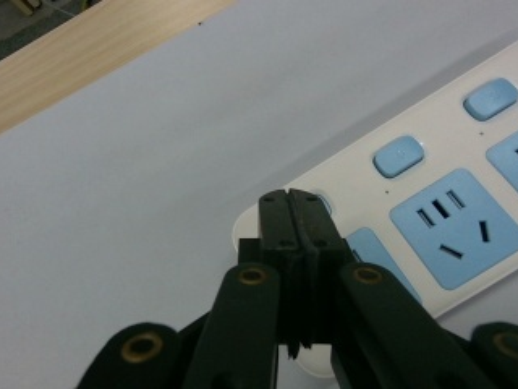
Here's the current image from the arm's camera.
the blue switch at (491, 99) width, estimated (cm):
1.2
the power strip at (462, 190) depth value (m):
0.128
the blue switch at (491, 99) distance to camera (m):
0.133
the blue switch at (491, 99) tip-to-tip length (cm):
1.9
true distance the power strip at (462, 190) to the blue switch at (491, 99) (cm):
3.8
